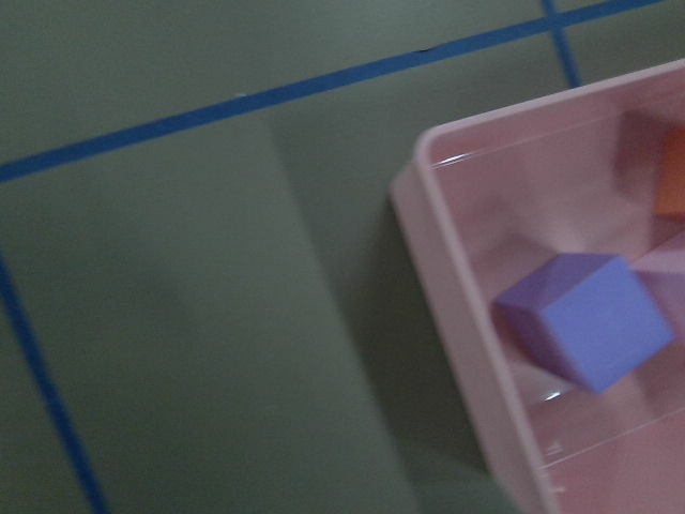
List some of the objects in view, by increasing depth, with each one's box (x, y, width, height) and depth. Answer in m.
1. blue cube: [496, 254, 178, 138]; 0.286 m
2. pink plastic bin: [392, 60, 293, 454]; 0.345 m
3. orange block: [655, 130, 30, 88]; 0.351 m

